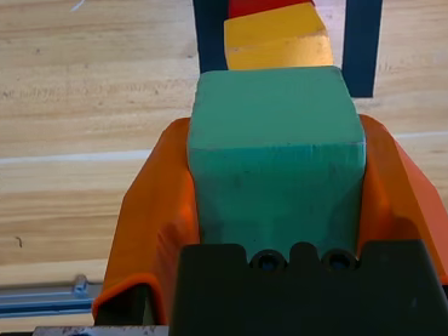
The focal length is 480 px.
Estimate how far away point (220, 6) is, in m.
0.255
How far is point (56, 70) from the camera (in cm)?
27.0
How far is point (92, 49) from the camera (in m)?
0.264
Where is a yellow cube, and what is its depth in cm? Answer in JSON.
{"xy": [282, 36], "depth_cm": 18.4}
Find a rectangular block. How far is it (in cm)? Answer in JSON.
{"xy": [276, 134], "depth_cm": 11.3}
